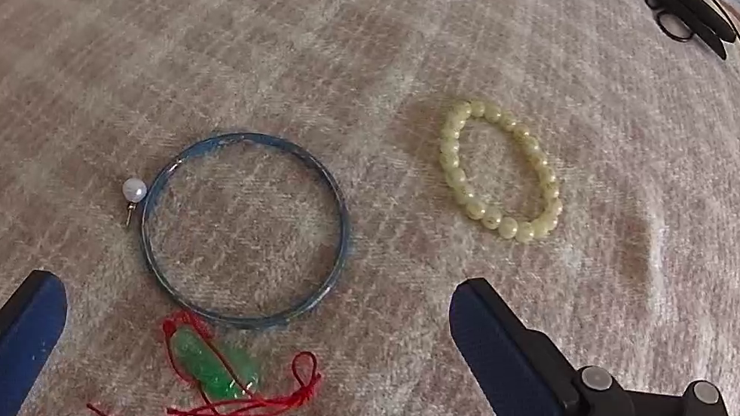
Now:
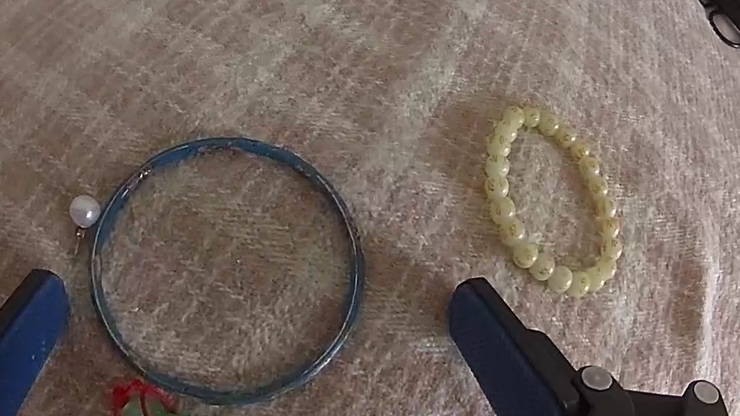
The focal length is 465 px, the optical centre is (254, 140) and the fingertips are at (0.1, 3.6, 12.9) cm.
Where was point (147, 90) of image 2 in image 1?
[175, 101]
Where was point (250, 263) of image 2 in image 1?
[264, 222]
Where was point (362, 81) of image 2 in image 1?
[340, 89]
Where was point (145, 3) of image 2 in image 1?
[167, 36]
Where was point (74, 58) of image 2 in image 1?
[115, 79]
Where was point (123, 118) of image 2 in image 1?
[159, 123]
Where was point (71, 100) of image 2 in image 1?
[117, 111]
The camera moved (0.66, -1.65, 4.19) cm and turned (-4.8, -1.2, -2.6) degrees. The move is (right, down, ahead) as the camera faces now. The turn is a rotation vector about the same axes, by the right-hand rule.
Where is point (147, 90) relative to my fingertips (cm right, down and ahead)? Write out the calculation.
In image 1: (175, 101)
Lens distortion: small
Without the rotation = (175, 101) rotated by (4.8, 1.2, 2.6) degrees = (187, 58)
Disparity in x = 187 - 147 = 40 px
Pixels from centre = 187 - 254 = -67 px
Depth = (focal length * move right - pixels from centre * move ahead) / disparity = (465 * 0.66 - (-67) * 4.19) / 40 = (306.9 - (-280.73)) / 40 = 587.63 / 40 = 14.7 cm
Right of the camera = (x - centre x) * depth / focal length = (147 - 254) * 14.7 / 465 = -3.4 cm
Down from the camera = (y - centre y) * depth / focal length = (90 - 140) * 14.7 / 465 = -1.6 cm
From the fingertips = (right, down, depth) - fingertips = (-3.4, -1.6, 14.7) - (0.1, 3.6, 12.9) = (-3.5, -5.2, 1.8) cm
If I closed now, would that point be between the fingertips? no
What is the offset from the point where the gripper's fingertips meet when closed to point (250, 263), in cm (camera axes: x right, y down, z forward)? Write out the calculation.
In image 1: (264, 222)
Lens distortion: small
Without the rotation = (264, 222) rotated by (4.8, 1.2, 2.6) degrees = (271, 183)
Disparity in y = 183 - 263 = -80 px
Pixels from centre = 183 - 140 = 43 px
Depth = (focal length * move down - pixels from centre * move ahead) / disparity = (465 * (-1.65) - 43 * 4.19) / (-80) = (-767.25 - 180.17) / (-80) = -947.42 / (-80) = 11.8 cm
Right of the camera = (x - centre x) * depth / focal length = (250 - 254) * 11.8 / 465 = -0.1 cm
Down from the camera = (y - centre y) * depth / focal length = (263 - 140) * 11.8 / 465 = 3.1 cm
From the fingertips = (right, down, depth) - fingertips = (-0.1, 3.1, 11.8) - (0.1, 3.6, 12.9) = (-0.2, -0.5, -1.1) cm
If I closed now, would that point be between the fingertips? yes
